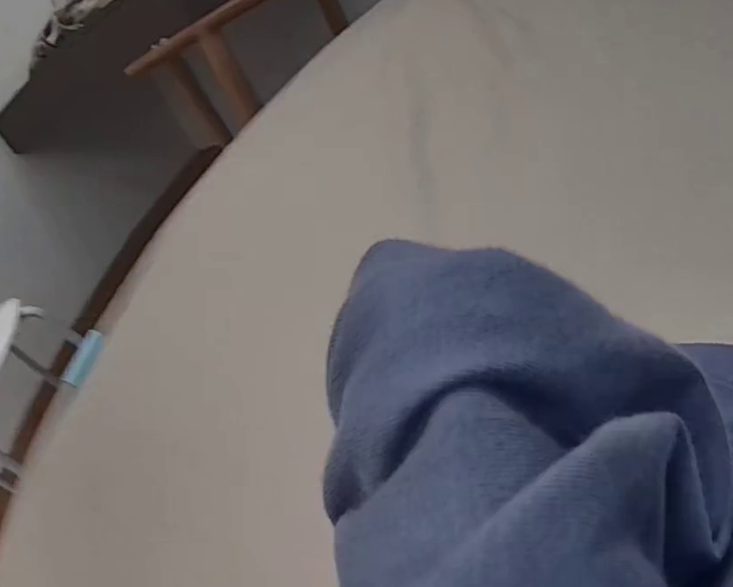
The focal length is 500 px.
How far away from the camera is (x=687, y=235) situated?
199 mm

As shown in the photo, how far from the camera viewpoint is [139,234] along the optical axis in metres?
1.716

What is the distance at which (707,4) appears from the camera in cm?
37.2

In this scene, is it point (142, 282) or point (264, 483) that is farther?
point (142, 282)

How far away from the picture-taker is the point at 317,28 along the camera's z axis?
1.138m

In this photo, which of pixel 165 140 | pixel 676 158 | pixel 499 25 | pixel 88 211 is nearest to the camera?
pixel 676 158

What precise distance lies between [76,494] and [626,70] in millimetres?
485

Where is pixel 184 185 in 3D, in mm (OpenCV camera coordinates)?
(-716, -424, 1890)

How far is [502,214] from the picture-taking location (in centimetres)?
26.2

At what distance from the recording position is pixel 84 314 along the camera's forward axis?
5.041ft

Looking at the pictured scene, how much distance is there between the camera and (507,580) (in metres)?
0.059

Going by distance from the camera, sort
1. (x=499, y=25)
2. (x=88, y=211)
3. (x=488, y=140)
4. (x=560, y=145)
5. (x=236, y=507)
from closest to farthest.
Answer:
(x=236, y=507) → (x=560, y=145) → (x=488, y=140) → (x=499, y=25) → (x=88, y=211)

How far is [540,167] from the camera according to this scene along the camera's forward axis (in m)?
0.277

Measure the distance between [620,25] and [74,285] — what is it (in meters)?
1.648

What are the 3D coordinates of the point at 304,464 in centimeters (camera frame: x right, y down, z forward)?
(-2.9, 7.3, 21.1)

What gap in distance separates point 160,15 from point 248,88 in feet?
0.816

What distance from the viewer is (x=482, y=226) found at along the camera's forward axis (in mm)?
261

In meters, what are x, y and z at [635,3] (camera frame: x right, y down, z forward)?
(0.249, -0.315, 0.417)

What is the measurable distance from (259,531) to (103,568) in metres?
0.120

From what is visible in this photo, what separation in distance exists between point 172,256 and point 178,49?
523 millimetres

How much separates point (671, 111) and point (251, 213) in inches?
12.26

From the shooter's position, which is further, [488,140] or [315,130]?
[315,130]

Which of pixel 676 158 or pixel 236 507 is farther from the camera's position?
pixel 676 158
